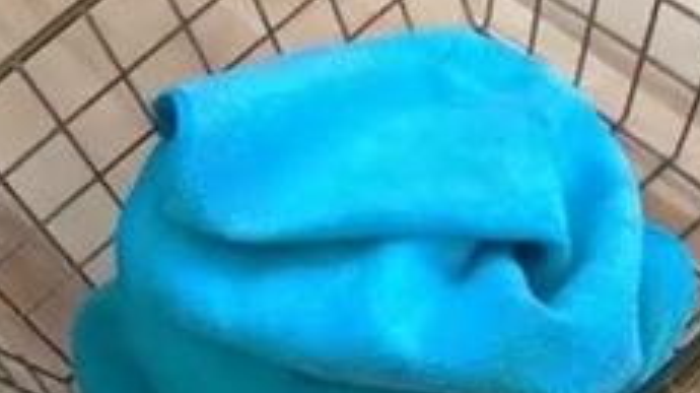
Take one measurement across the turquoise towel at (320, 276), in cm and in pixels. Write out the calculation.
Actual span ≈ 20.2 cm
Opposite edges: (71, 345), (638, 189)
Apparent span = √((638 − 71)² + (345 − 189)²) = 588 px
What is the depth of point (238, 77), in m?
0.334
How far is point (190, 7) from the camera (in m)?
0.484
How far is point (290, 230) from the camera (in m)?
0.299
